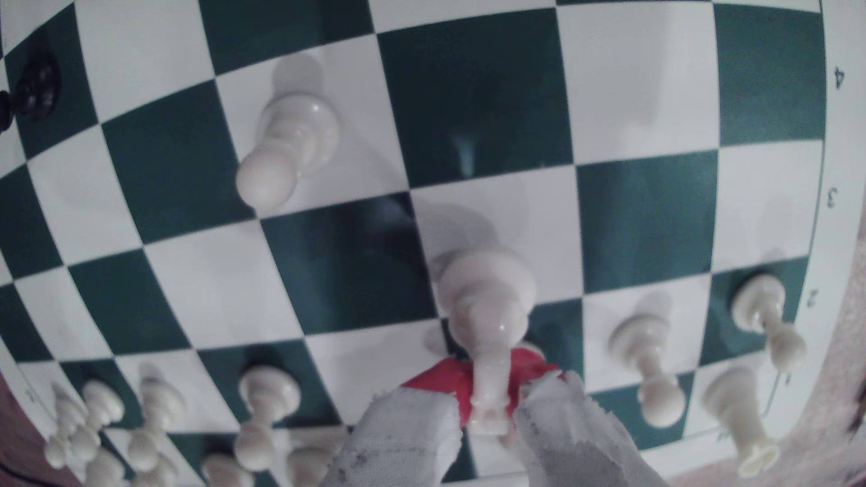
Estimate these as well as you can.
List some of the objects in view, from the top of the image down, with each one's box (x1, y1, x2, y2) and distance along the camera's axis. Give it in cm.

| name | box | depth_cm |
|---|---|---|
| green white chessboard | [0, 0, 866, 486] | 12.3 |
| white chess pawn | [236, 94, 340, 211] | 10.4 |
| white chess pawn | [438, 246, 537, 435] | 11.7 |
| white chess pawn | [731, 274, 806, 373] | 13.5 |
| white chess pawn | [609, 315, 686, 428] | 14.0 |
| white chess pawn | [235, 365, 300, 472] | 14.6 |
| white chess pawn | [703, 368, 780, 478] | 15.3 |
| white chess pawn | [128, 377, 186, 472] | 15.1 |
| white chess pawn | [70, 380, 125, 462] | 15.3 |
| white chess pawn | [44, 394, 87, 469] | 15.9 |

